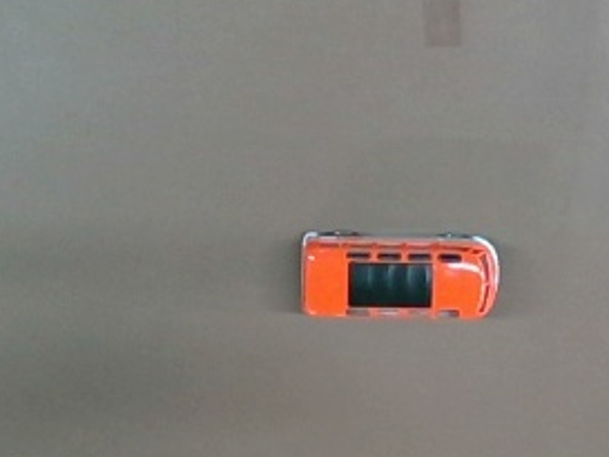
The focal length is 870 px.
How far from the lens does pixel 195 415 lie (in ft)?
1.95

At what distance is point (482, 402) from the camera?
57.3cm

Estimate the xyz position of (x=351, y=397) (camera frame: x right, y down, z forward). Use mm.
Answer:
(33, 114, 582)

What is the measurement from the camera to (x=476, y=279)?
51.4 cm

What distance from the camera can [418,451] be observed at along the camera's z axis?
1.908 feet

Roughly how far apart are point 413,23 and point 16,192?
27.7 centimetres

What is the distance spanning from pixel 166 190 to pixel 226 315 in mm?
90

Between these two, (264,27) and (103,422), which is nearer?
(264,27)

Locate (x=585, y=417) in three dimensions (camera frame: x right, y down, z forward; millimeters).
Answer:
(191, 129, 567)

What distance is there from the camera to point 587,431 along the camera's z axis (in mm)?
567

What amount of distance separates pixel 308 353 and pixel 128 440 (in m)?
0.13

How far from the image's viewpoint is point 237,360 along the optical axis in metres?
0.59

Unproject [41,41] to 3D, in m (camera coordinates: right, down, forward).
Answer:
(-0.163, -0.118, 0.575)

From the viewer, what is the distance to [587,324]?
0.56 m

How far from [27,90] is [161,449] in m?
0.25

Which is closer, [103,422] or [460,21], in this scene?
[460,21]

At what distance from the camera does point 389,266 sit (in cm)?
51.8

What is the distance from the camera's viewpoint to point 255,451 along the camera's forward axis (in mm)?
593

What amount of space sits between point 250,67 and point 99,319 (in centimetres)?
19.2

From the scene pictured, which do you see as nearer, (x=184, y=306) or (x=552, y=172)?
(x=552, y=172)

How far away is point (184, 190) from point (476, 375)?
8.95 inches
